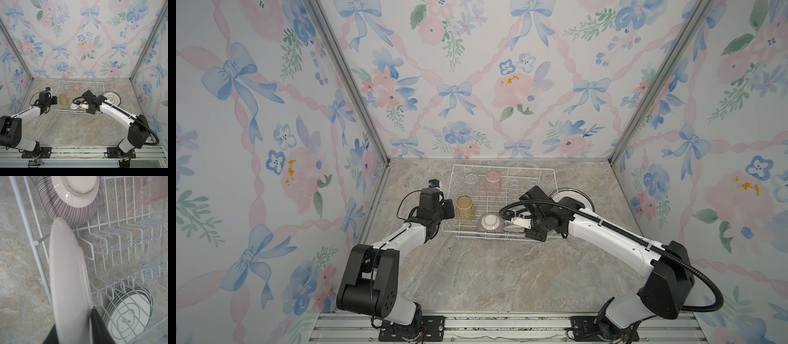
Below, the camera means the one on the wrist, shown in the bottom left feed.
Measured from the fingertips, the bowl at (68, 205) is 12.6 centimetres away.
